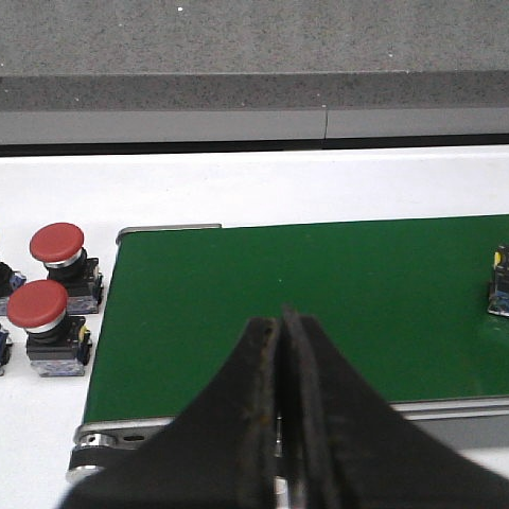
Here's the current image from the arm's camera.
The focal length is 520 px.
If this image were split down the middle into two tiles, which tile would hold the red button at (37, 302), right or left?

left

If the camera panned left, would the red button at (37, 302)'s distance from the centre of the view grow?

no

